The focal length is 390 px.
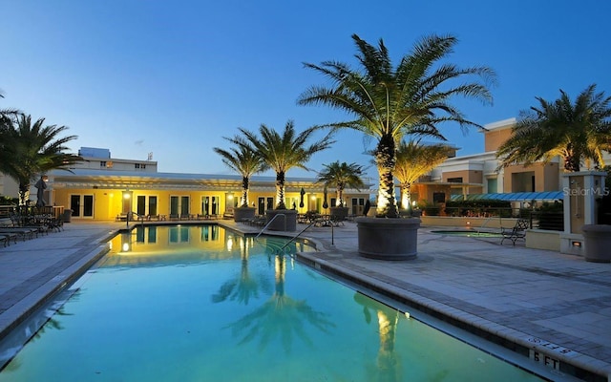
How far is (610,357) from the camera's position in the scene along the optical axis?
3846 mm

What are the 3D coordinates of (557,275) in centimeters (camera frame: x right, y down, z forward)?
(527, 177, 820)

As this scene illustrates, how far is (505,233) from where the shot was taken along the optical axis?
1516 cm

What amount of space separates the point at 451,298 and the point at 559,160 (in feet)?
103

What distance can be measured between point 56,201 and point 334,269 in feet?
94.6

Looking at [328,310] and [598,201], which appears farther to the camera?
[598,201]

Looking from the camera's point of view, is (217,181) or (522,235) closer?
(522,235)

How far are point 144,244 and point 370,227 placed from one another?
10.1 meters

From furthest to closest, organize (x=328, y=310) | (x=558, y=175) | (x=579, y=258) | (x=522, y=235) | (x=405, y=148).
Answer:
(x=558, y=175)
(x=405, y=148)
(x=522, y=235)
(x=579, y=258)
(x=328, y=310)

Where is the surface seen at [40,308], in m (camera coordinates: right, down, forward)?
(-4.20, 1.87, 6.20)

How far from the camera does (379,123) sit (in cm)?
1138

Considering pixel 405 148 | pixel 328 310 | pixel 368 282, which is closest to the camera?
pixel 328 310

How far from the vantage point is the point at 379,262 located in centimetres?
999

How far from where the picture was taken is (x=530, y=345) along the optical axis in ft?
13.9

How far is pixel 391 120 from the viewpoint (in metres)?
11.2

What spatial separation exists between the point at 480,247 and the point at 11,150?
20.1 m

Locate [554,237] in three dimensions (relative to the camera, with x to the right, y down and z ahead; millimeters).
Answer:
(7909, 1472, 12430)

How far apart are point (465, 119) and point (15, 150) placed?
767 inches

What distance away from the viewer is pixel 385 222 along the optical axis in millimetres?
10164

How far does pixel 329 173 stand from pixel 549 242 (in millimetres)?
22070

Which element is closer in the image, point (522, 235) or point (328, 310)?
point (328, 310)

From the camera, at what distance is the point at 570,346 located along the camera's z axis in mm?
4176

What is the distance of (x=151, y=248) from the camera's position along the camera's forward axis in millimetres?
14359
